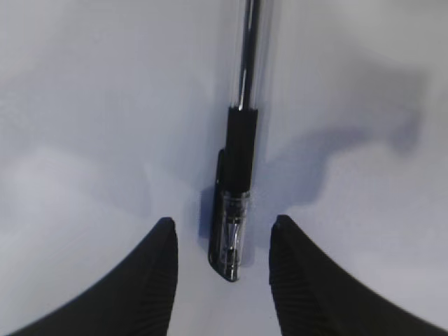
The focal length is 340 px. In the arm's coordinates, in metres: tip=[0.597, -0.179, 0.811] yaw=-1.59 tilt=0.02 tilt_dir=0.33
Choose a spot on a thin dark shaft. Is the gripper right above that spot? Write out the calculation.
Thin dark shaft: at (253, 24)
Spot straight below the gripper: (221, 217)
Error right in the picture ≈ 0.010 m
Error up in the picture ≈ 0.066 m
Picture right, in the arm's axes = (cos(yaw), sin(yaw)) = (cos(-1.59), sin(-1.59)) = (-0.019, -1.000)
Picture up, in the arm's axes = (-sin(yaw), cos(yaw)) = (1.000, -0.019)
Move = error right · picture right + error up · picture up = 0.010 · (-0.019, -1.000) + 0.066 · (1.000, -0.019) = (0.066, -0.011) m
Goal = tip + move = (0.597, -0.179) + (0.066, -0.011) = (0.663, -0.190) m
Length of the move = √(0.066² + (-0.011)²) = 0.067 m
Lined up (within 0.02 m)? 0.067 ≥ 0.02, so no
